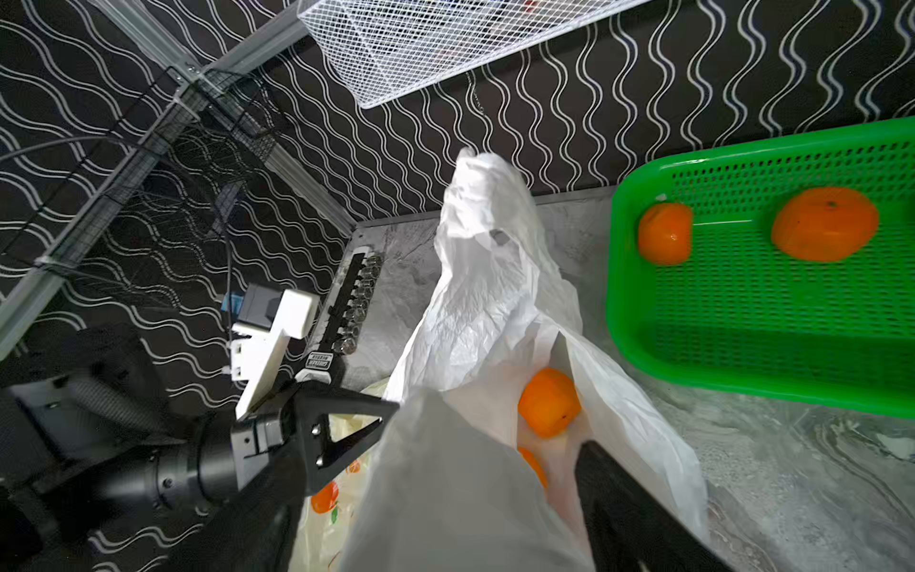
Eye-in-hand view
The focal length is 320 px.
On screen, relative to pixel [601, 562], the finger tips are higher.
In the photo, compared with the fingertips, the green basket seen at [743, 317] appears higher.
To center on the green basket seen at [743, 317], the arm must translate right.
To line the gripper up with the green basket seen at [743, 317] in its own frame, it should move 14 inches right and 4 inches down.
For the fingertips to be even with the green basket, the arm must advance 10 inches.
